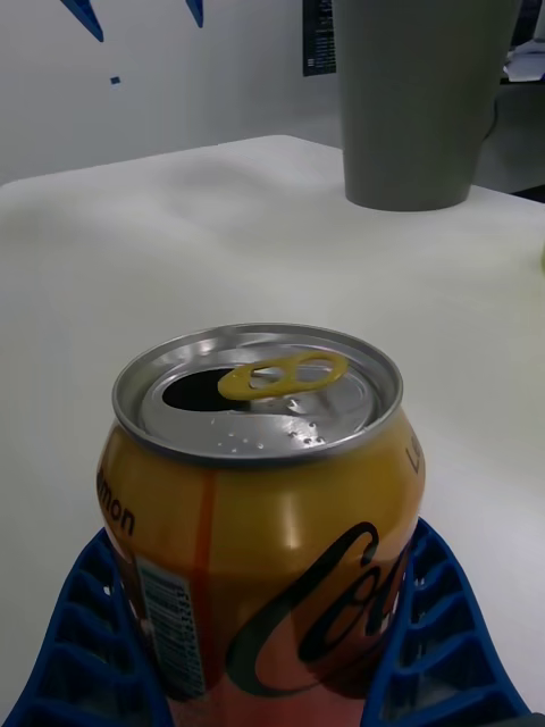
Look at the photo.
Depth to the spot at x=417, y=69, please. about 441 millimeters
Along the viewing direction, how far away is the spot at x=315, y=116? about 1419 millimeters
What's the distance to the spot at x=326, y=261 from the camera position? about 447 millimeters
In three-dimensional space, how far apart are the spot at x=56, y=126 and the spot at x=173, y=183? about 647 millimeters
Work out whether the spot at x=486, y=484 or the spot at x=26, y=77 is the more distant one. the spot at x=26, y=77
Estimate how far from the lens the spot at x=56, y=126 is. about 1156 millimeters
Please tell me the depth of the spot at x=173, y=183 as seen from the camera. about 755 millimeters
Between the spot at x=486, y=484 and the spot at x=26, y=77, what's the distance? about 1346 millimeters
